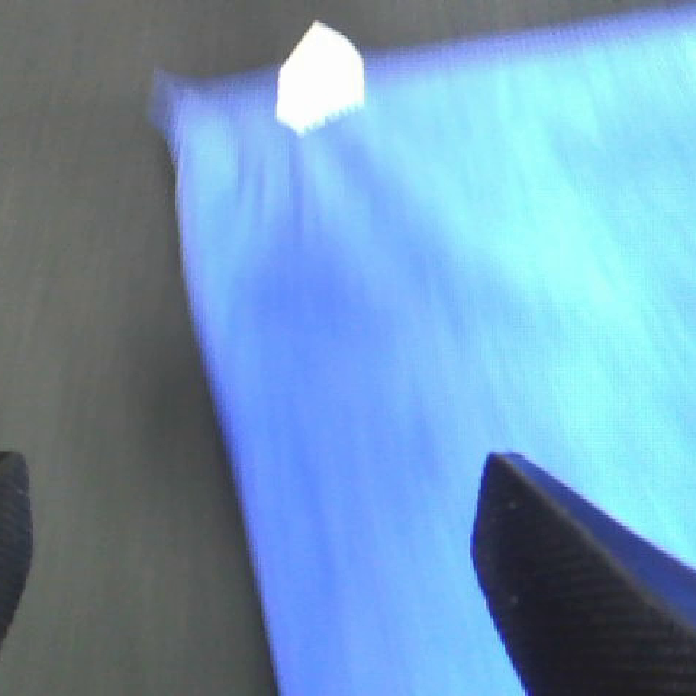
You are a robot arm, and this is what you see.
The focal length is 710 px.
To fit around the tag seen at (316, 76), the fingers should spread 3 centimeters.
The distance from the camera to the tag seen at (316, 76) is 27 centimeters.
